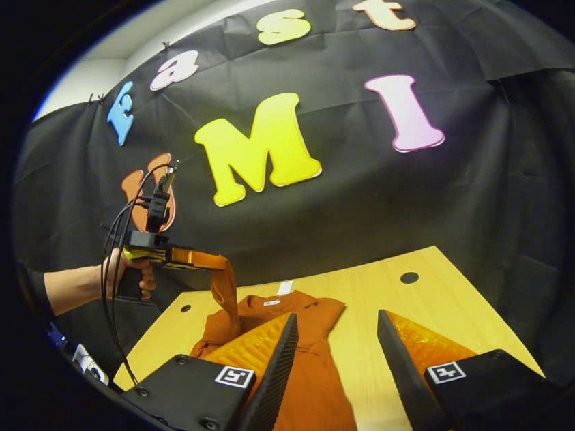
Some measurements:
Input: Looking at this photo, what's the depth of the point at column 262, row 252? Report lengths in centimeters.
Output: 75.3 centimeters
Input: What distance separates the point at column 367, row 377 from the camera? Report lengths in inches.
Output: 11.2 inches
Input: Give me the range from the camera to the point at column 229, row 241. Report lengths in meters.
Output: 0.758 meters
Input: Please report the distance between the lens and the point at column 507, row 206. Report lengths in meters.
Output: 0.513 meters
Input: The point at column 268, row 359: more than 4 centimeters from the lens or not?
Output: yes
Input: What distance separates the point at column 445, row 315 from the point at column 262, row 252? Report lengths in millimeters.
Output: 602 millimeters
